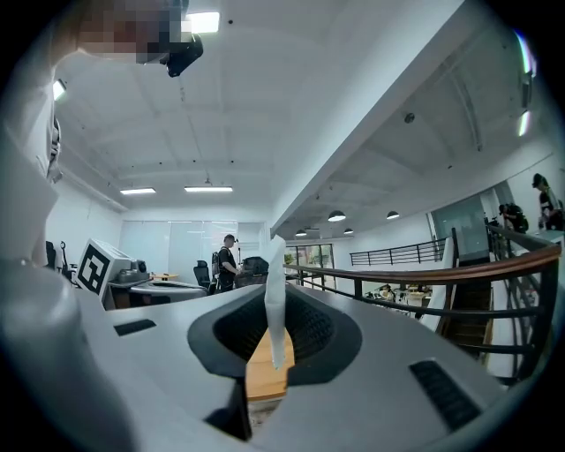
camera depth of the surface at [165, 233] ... 356.2 cm.
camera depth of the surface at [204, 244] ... 386.7 cm.
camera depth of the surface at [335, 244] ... 880.0 cm.
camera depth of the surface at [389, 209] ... 572.1 cm.
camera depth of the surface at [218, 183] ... 409.4 cm.
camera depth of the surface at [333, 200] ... 606.5 cm.
